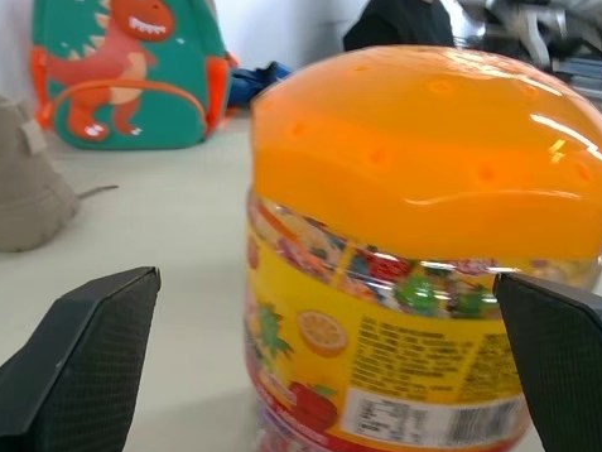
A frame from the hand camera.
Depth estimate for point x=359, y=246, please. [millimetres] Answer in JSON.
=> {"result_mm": 134}
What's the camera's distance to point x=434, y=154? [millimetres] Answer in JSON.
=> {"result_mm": 124}
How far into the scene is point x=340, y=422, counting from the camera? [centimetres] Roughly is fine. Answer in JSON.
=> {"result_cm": 16}
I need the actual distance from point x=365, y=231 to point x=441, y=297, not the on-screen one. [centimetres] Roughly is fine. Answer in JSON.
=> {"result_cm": 3}
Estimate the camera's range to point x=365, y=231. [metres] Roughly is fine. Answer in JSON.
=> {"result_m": 0.13}
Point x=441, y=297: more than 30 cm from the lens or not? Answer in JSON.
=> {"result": false}
